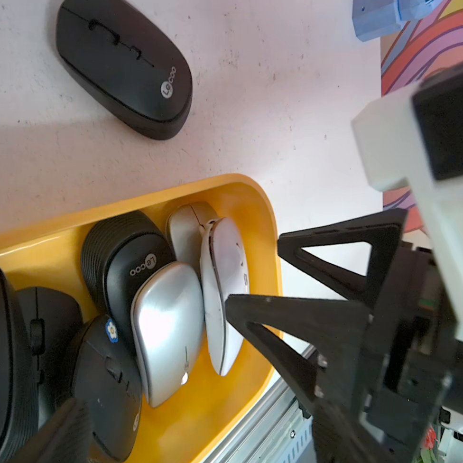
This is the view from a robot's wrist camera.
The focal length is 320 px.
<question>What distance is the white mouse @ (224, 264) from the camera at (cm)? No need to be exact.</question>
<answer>Approximately 23 cm.</answer>
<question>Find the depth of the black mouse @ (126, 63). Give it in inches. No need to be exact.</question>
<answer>Approximately 7 in.</answer>
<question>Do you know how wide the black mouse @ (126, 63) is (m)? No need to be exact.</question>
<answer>Approximately 0.06 m.</answer>
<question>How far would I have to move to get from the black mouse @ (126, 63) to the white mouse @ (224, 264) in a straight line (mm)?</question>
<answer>Approximately 136 mm.</answer>
